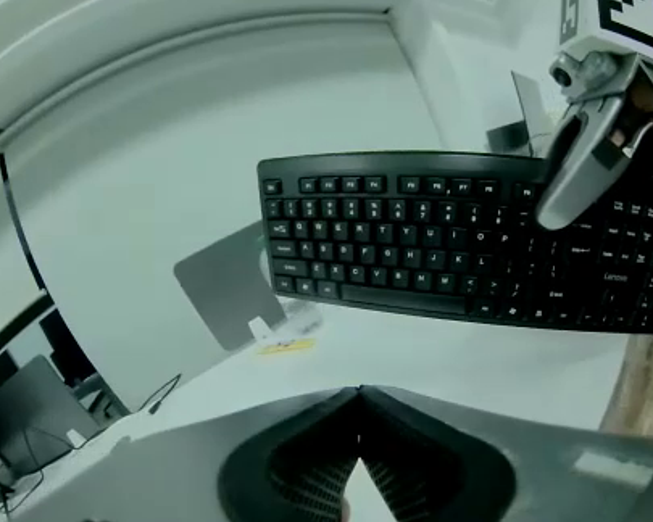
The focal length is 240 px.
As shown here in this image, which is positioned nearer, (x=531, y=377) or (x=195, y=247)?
(x=531, y=377)

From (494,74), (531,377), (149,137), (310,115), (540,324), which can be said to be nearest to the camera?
(540,324)

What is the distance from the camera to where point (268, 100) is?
2.625ft

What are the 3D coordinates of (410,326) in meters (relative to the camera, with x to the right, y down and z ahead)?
(0.136, 0.108, 0.375)

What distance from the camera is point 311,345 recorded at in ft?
1.515

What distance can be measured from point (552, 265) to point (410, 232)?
11.4 cm

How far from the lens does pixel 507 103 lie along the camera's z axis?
1.015 metres

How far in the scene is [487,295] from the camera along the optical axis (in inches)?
6.34

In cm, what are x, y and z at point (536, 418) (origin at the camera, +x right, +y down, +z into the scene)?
(18.6, 14.7, 14.9)

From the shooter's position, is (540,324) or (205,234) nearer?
(540,324)

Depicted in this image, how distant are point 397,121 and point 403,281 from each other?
107.5 centimetres

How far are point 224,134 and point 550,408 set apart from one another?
100.7cm

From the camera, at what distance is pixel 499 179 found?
0.143 metres

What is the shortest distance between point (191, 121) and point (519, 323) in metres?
0.983

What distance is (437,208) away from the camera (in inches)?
6.57

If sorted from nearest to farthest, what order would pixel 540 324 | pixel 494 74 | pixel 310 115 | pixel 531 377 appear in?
pixel 540 324, pixel 531 377, pixel 310 115, pixel 494 74

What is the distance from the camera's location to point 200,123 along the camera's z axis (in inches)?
28.79

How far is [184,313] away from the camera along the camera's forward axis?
2.480 feet

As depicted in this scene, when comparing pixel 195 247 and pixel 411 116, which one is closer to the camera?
pixel 195 247

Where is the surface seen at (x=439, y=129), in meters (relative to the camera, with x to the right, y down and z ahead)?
(0.559, -0.680, 1.065)

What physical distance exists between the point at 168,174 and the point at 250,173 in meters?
0.271

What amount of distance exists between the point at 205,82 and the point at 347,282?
936 mm

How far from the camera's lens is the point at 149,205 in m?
0.699
